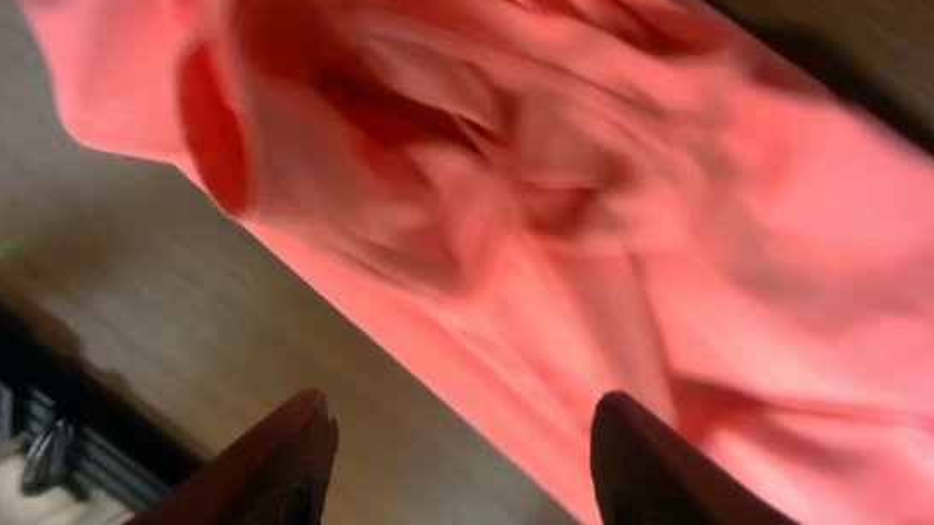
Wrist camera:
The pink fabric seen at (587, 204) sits 10 centimetres from the gripper's fingertips.
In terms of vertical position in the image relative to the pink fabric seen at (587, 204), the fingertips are further down.
